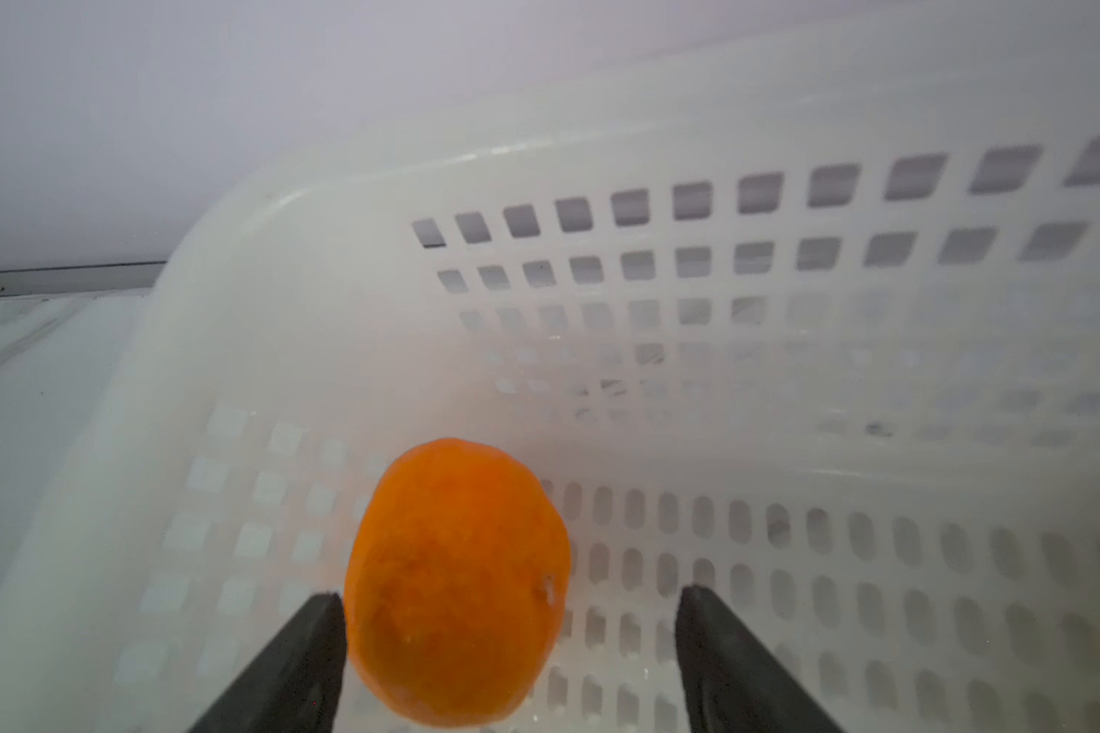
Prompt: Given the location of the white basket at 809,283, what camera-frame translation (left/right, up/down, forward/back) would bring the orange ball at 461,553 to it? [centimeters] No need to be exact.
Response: right: 7 / up: 5 / back: 1

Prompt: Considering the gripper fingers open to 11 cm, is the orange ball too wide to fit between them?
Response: no

